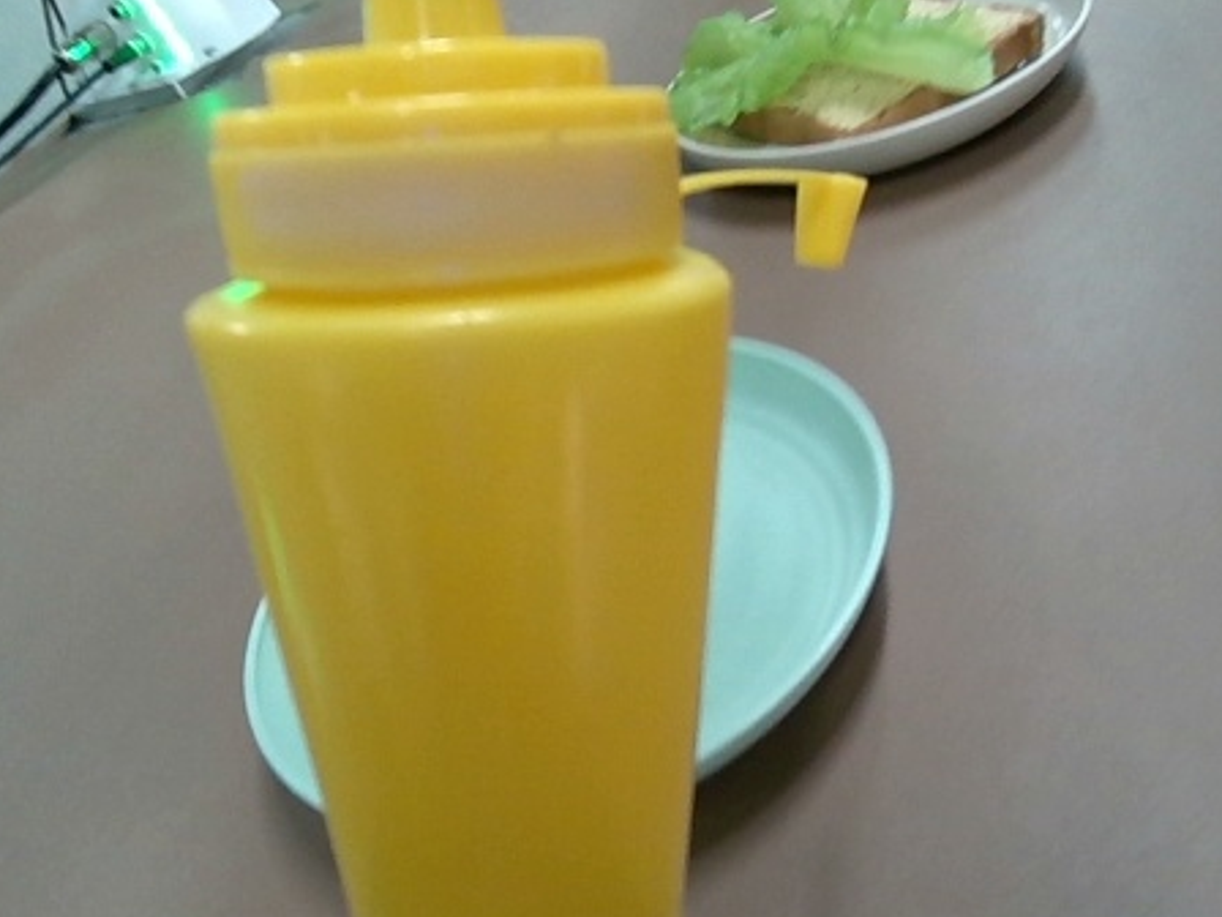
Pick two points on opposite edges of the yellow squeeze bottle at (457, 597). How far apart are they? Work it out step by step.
True size ≈ 3.4 cm
Edges: (263, 582), (703, 618)
Size in pixels = √((703 - 263)² + (618 - 582)²) = 441 px
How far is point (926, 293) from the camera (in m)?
0.379
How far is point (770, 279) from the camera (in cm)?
41.9
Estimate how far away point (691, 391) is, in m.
0.075
